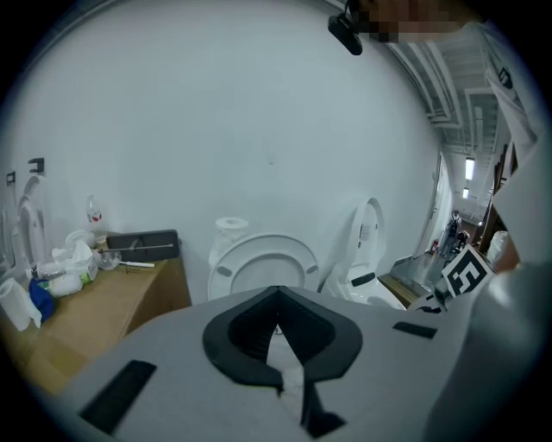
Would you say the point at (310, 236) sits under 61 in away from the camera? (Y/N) Y.
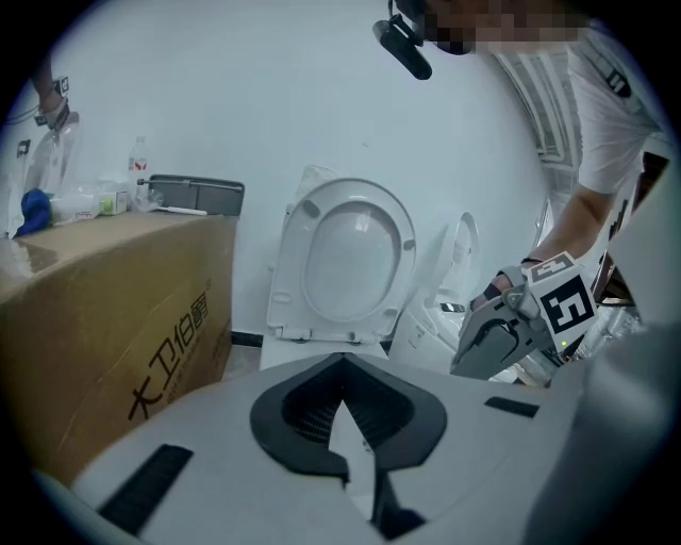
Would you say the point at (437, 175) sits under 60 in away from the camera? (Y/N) Y.
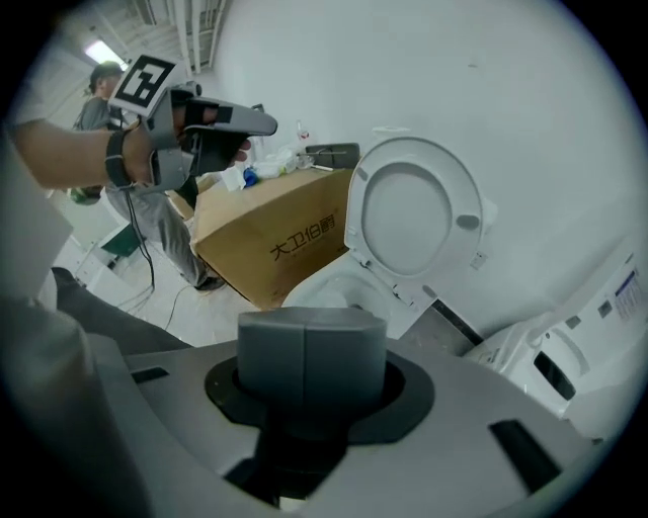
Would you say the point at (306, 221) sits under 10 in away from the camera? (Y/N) N.
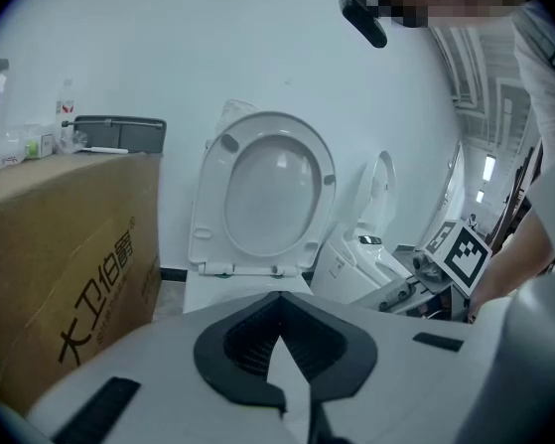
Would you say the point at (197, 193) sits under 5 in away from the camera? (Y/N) N.
